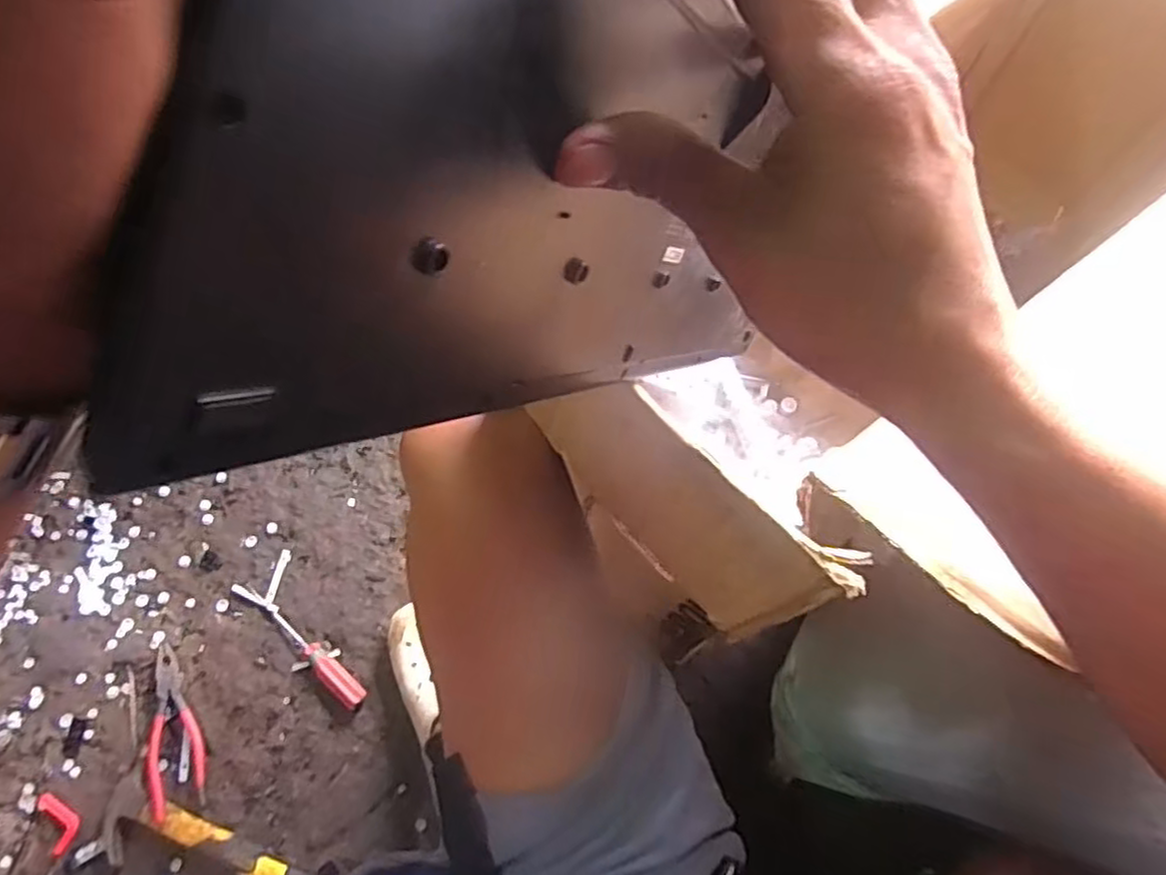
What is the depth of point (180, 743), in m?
0.742
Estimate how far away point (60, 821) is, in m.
0.716
